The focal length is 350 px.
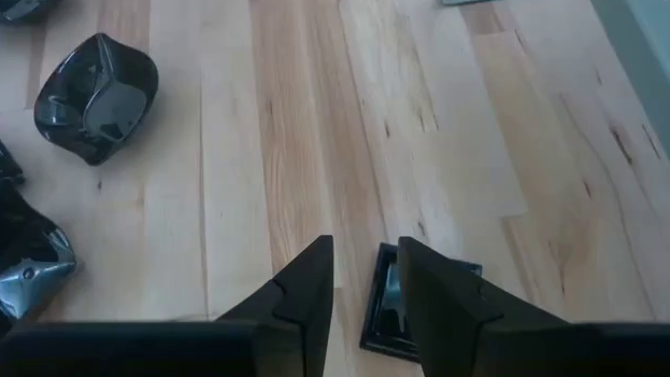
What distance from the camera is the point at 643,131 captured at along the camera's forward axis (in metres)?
0.25

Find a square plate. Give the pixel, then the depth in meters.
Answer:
(391, 308), 0.210 meters

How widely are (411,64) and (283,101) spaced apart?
105 millimetres

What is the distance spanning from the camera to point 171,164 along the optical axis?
255 mm

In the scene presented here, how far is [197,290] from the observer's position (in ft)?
0.74

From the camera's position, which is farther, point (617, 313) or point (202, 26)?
point (202, 26)

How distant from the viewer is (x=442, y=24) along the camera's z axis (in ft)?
0.94

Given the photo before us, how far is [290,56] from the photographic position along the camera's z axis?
0.928ft

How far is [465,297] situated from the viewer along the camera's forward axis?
66 millimetres

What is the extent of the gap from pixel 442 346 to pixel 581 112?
10.19 inches

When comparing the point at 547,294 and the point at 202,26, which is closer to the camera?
the point at 547,294

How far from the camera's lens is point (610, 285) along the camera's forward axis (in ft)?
0.71

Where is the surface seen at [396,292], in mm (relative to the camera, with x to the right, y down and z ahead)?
(38, 64, 213)

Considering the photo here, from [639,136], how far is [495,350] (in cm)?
28.1

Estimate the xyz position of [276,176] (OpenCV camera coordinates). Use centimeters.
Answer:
(-4.2, -0.9, 24.9)

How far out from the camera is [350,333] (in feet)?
0.70

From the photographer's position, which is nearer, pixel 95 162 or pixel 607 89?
pixel 95 162

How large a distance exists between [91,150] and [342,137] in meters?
0.17
